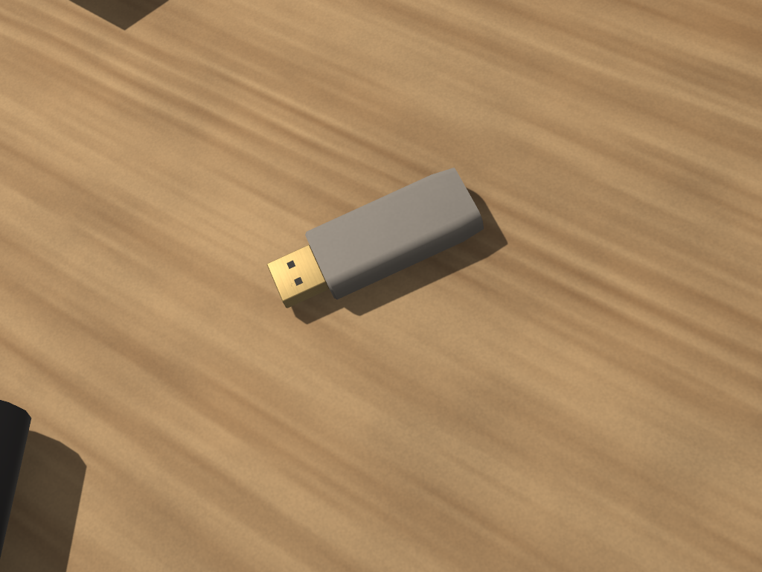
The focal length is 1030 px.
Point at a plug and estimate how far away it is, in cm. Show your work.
Pixel: (379, 239)
Edges: (276, 286), (470, 197)
Span in the image = sqrt((470 - 276)^2 + (286 - 197)^2) = 213 px
Physical span: about 5.3 cm
Distance = focal length * physical span / span in the image = 1030 * 5.3 / 213 = 25.6 cm
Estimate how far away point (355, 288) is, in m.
0.257
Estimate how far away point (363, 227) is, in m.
0.257
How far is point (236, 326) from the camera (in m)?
0.262
